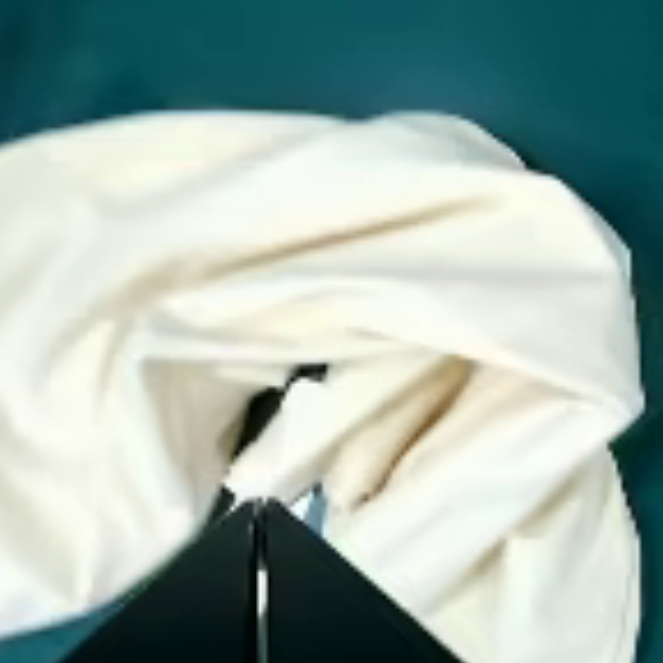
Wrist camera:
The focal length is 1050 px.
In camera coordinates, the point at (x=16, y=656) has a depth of 578 mm.
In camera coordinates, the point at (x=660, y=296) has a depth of 475 mm.
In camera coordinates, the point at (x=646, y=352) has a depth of 477 mm.
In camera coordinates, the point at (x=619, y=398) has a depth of 406 mm.
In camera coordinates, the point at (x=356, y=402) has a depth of 447 mm.
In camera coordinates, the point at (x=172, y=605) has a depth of 124 mm.
